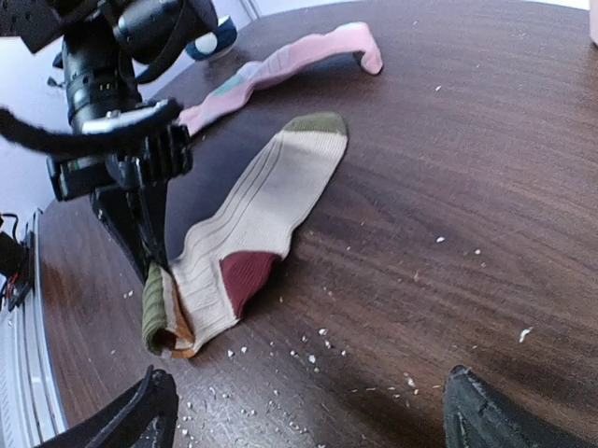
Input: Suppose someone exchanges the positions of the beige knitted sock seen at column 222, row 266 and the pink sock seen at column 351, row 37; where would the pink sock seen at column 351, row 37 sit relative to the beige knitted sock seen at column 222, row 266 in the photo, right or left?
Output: left
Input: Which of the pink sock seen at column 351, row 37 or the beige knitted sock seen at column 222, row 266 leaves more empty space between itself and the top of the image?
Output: the beige knitted sock
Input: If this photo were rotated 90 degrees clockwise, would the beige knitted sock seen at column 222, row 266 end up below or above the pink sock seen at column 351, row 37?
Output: above
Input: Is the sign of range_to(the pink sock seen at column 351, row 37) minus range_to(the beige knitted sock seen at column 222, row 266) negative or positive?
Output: positive
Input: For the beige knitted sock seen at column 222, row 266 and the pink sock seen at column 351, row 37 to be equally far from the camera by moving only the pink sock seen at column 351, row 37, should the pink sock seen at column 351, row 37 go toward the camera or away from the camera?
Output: toward the camera
